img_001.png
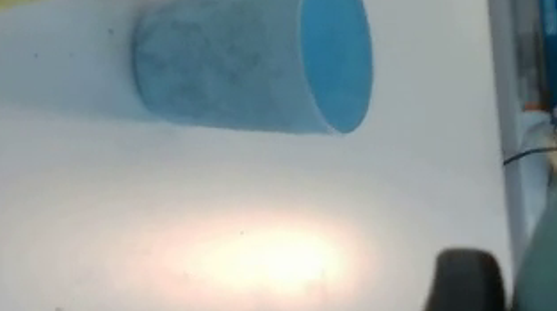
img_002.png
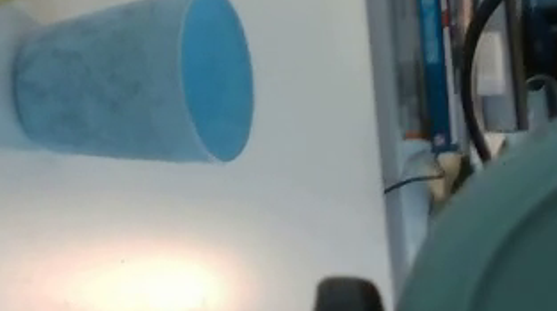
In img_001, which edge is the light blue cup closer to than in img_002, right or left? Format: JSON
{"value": "right"}
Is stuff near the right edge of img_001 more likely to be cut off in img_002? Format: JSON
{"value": "no"}
